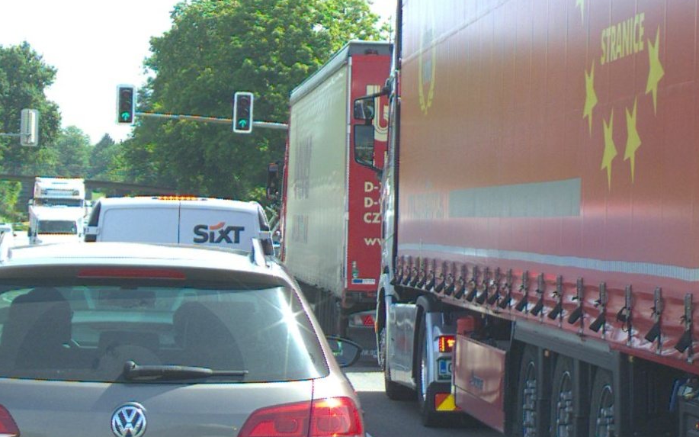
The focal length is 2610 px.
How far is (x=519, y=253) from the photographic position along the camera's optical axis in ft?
55.2

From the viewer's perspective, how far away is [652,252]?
12057mm

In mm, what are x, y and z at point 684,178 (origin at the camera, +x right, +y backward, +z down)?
(1445, -11342, -170)

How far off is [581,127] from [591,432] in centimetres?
166

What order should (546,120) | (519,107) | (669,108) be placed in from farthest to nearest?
(519,107) > (546,120) > (669,108)

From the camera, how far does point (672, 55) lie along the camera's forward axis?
11.8 metres

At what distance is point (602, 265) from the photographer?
13.5 m

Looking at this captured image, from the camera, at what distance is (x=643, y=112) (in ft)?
41.1

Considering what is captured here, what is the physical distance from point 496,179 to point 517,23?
4.58ft

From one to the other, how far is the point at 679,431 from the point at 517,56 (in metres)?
5.08

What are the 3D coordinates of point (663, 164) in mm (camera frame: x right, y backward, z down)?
(1429, -11975, -244)

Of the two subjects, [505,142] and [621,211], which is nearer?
[621,211]

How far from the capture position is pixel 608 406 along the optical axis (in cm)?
1384

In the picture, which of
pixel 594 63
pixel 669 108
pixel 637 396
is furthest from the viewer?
pixel 594 63

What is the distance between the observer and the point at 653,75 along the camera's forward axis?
1216 cm

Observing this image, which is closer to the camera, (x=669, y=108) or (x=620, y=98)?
(x=669, y=108)

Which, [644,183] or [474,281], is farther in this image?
[474,281]

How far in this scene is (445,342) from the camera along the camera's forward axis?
851 inches

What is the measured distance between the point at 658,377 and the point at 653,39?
64.6 inches

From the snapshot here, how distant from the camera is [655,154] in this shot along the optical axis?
12.2 meters

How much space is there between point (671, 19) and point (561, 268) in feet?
11.2

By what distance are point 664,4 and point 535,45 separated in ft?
14.0

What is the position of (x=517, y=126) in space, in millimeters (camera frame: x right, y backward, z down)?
(1103, -17209, -602)
